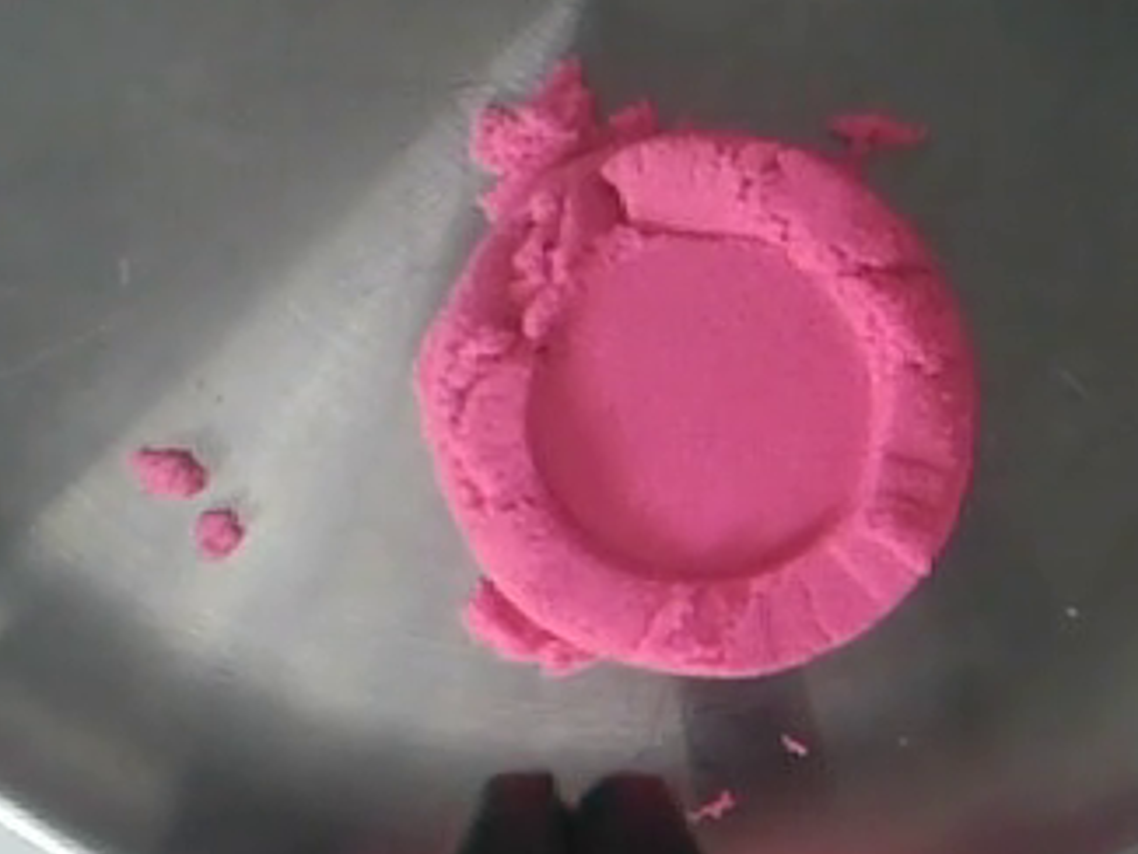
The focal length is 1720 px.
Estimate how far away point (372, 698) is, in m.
0.22
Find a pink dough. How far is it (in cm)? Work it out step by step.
Position in the image: (698, 365)
Opposite edges: (429, 334), (969, 469)
Span in pixels = sqrt((969 - 429)**2 + (469 - 334)**2) = 557 px
True span ~ 6.2 cm
Depth = focal length * true span / span in pixels = 1720 * 6.2 / 557 = 19.1 cm
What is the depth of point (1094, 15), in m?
0.21
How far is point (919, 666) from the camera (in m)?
0.22
